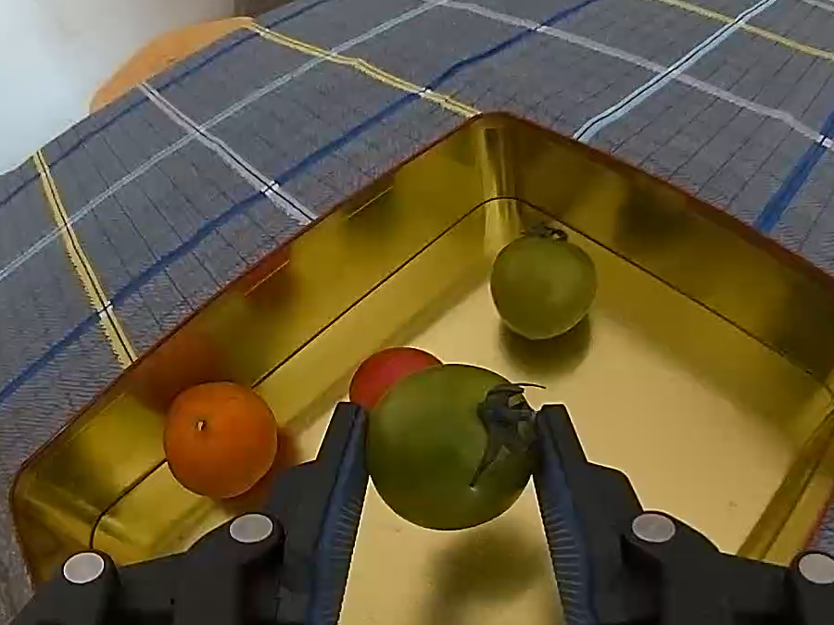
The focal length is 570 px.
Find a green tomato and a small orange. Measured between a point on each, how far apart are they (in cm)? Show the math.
Green tomato: at (434, 470), depth ≈ 10.1 cm
Small orange: at (218, 429), depth ≈ 16.4 cm
Difference across the image ≈ 7.1 cm
Depth difference = 16.4 − 10.1 = 6.3 cm
Total distance = √(difference across the image² + depth difference²) = √(7.1² + 6.3²) = 9.5 cm
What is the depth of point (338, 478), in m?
0.09
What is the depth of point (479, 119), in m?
0.22
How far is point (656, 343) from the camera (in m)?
0.20
